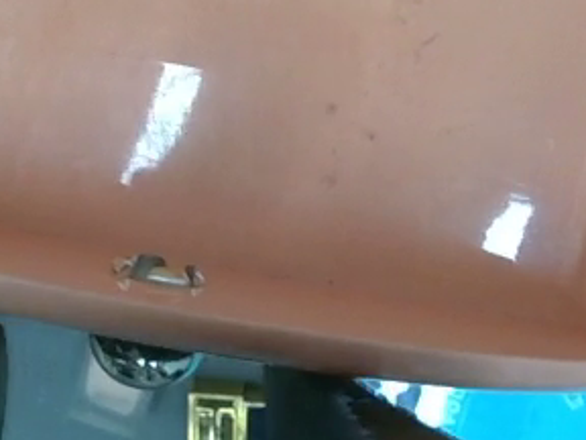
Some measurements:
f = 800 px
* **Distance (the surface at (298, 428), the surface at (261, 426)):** 9 in
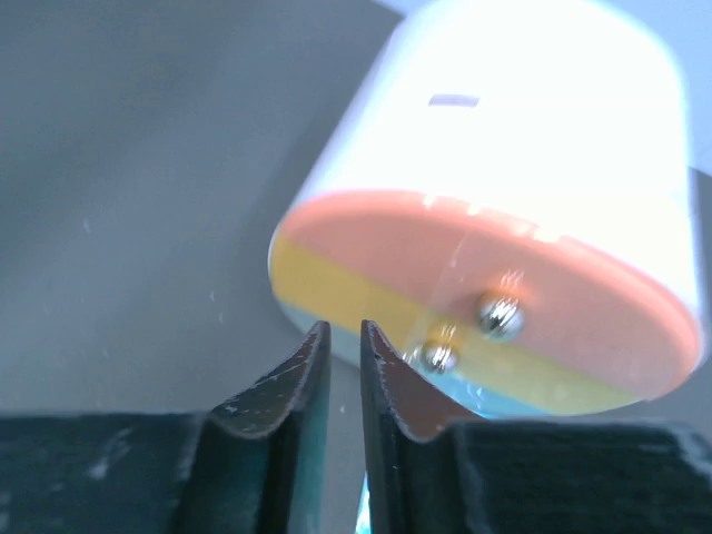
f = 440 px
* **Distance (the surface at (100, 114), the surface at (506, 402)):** 18 in
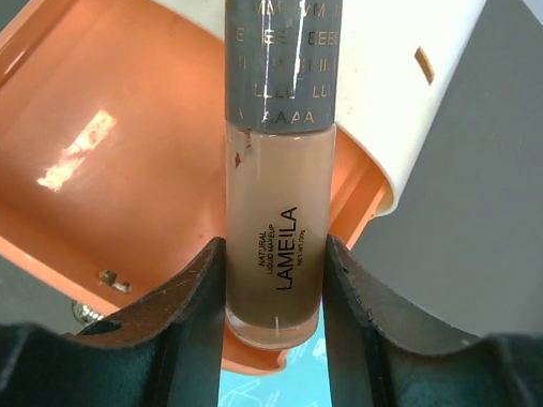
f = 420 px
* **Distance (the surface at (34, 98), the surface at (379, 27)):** 6 in
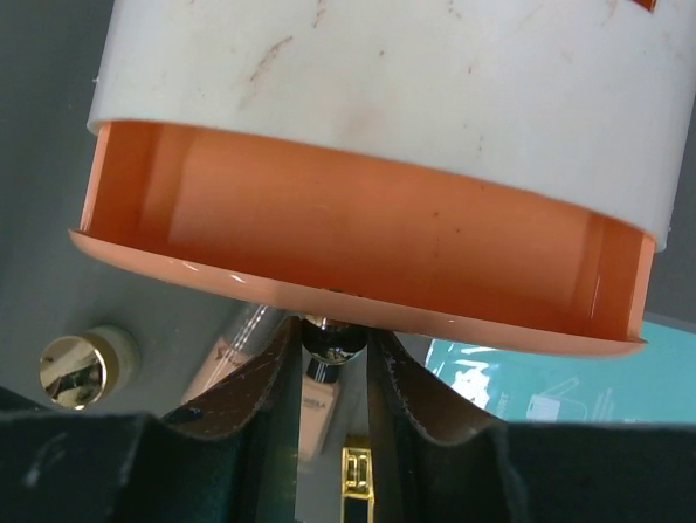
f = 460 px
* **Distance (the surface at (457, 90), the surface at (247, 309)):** 11 in
